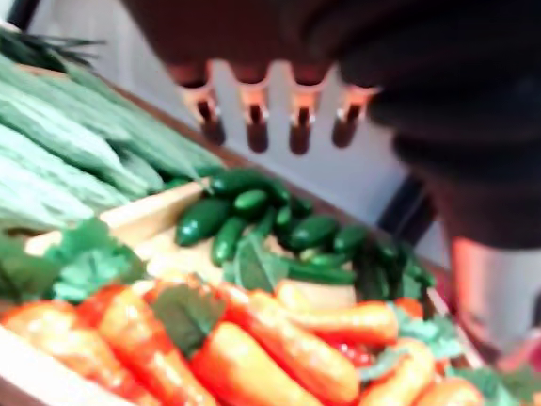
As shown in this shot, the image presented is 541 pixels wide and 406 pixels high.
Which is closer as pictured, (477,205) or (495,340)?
(477,205)

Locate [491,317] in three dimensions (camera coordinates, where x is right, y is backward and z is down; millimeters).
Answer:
(80, -98, 42)

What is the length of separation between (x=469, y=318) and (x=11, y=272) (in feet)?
0.735

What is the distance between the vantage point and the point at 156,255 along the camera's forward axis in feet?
0.923

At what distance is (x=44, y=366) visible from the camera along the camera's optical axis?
0.405 ft

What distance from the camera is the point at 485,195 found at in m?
0.069

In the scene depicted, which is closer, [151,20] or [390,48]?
[390,48]

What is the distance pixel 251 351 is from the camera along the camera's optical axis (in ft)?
0.559

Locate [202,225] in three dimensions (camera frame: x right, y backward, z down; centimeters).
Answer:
(-7.7, -32.9, 2.6)

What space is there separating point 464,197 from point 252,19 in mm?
72

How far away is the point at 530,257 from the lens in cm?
7.6

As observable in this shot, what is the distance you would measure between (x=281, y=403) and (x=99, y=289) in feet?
0.411

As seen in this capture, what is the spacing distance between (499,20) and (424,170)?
0.120 feet

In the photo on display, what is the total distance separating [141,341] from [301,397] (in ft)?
0.330

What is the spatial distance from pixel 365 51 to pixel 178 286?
156 millimetres

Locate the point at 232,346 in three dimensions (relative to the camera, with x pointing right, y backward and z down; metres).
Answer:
(-0.022, -0.167, 0.085)

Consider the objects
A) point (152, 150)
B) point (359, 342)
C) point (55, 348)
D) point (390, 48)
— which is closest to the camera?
point (390, 48)

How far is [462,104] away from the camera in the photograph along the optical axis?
5.8cm

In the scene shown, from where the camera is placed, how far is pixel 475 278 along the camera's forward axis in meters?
0.089

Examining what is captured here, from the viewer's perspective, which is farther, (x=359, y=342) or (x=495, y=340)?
(x=359, y=342)

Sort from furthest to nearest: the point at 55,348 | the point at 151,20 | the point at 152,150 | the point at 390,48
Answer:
the point at 152,150
the point at 55,348
the point at 151,20
the point at 390,48

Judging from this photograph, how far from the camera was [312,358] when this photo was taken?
0.596 feet

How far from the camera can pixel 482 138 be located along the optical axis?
5.9 cm
